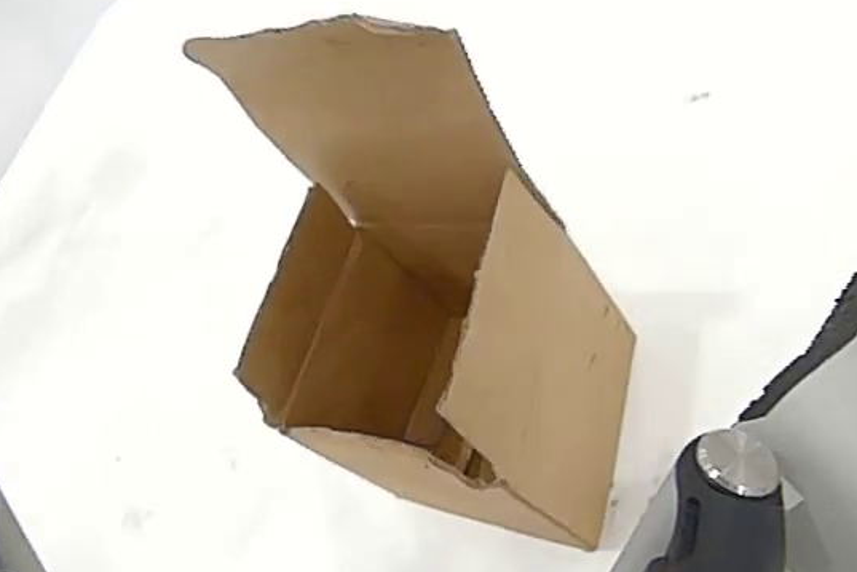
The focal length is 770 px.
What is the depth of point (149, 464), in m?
0.40
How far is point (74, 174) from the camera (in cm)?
61.0
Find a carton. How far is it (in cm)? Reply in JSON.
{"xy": [418, 312], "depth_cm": 31.5}
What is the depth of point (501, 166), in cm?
22.1
